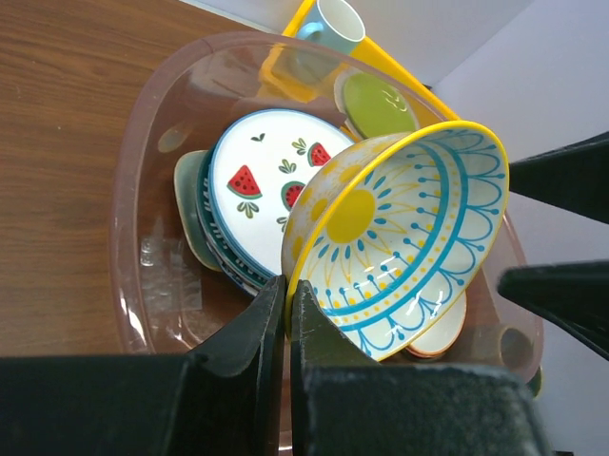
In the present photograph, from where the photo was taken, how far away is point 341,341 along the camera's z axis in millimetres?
87

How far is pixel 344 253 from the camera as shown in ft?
0.658

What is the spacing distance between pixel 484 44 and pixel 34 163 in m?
0.779

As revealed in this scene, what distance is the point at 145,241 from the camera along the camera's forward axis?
1.154 ft

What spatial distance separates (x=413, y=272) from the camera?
0.206 meters

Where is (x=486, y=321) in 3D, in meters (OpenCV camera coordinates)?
(0.203, 0.105, 0.425)

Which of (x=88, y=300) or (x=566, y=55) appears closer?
(x=88, y=300)

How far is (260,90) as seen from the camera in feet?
1.225

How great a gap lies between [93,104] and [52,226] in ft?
0.466

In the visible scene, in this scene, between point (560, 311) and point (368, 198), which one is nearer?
point (560, 311)

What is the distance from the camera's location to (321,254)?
0.623 ft

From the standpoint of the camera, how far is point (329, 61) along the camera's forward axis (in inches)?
14.44

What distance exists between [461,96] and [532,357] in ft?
1.934

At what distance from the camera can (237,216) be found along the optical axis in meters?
0.341

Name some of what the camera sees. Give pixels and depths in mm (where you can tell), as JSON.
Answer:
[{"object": "yellow-rimmed bowl", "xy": [400, 237], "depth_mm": 206}, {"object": "clear bin", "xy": [133, 190]}]

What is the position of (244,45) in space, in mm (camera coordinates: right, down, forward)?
(-55, -153, 303)

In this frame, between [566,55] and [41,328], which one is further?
[566,55]

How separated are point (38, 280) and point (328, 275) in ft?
0.830
